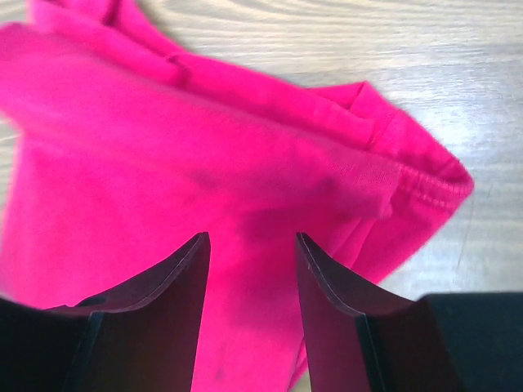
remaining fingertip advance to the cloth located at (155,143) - 2.7 centimeters
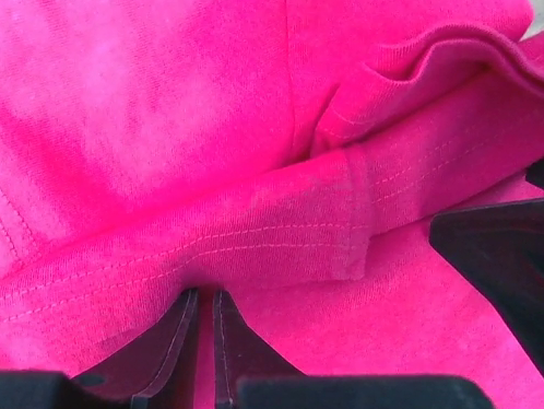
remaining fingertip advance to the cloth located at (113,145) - 2.5 centimeters
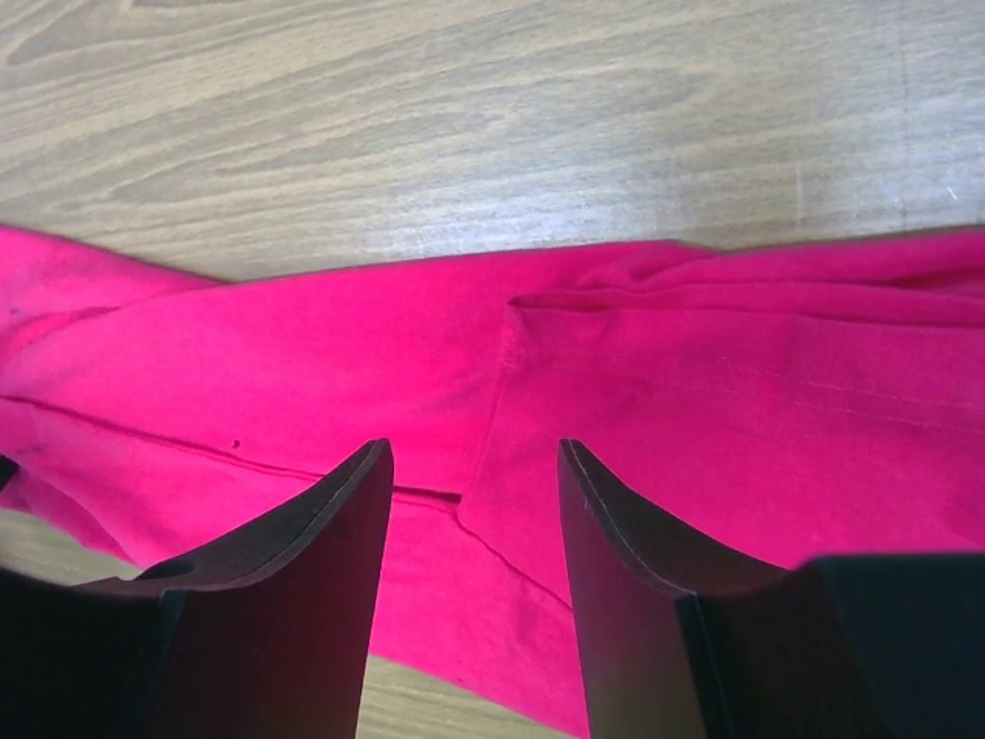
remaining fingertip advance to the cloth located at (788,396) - 2.8 centimeters
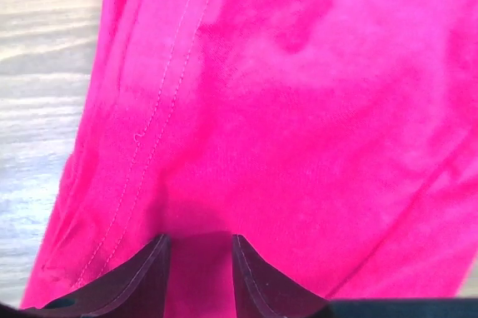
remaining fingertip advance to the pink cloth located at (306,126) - 4.6 centimeters
